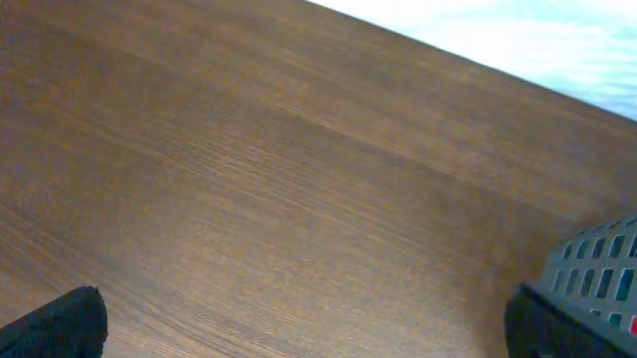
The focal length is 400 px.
Looking through the camera, pixel (295, 278) is about 0.435m away.
Pixel (69, 1) appears at a camera distance of 0.484m.
The depth of pixel (300, 209) is 0.449m.
The picture puts pixel (447, 9) at a depth of 0.421m.
